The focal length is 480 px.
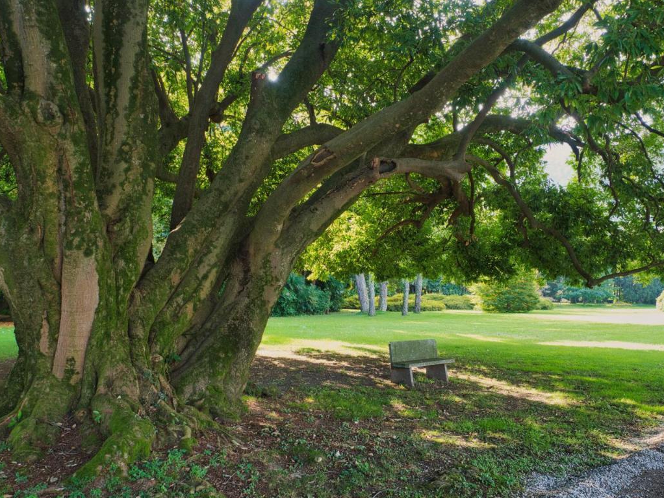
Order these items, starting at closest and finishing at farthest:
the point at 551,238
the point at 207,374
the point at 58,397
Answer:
the point at 58,397, the point at 207,374, the point at 551,238

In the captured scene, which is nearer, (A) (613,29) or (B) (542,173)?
(A) (613,29)

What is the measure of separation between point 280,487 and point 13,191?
12.2 meters

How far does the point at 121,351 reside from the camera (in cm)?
505

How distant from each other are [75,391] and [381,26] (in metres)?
6.04

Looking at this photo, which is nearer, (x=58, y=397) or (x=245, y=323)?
(x=58, y=397)

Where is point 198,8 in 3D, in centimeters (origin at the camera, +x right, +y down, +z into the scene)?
(-245, -440, 875)

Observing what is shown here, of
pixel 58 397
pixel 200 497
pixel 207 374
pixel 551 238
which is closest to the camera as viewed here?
pixel 200 497

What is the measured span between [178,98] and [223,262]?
7.26m

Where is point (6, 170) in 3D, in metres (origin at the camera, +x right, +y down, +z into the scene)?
(-7.63, -1.83, 11.21)

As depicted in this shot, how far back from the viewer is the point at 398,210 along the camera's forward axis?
44.4 ft

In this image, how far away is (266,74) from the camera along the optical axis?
7.14 meters

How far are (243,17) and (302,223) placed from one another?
3.35m

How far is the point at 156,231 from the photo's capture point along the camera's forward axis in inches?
1031

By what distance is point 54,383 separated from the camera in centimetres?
473

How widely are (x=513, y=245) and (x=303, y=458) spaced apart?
380 inches

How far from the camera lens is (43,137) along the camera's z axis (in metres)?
4.78

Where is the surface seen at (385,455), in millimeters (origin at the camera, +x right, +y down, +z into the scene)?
(558, 2143, 4934)

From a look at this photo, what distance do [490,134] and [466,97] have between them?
3227 millimetres

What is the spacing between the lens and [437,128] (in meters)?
11.8

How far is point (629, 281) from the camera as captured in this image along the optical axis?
68820mm

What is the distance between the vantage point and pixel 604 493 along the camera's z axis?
14.0 feet

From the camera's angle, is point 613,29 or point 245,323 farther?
point 245,323
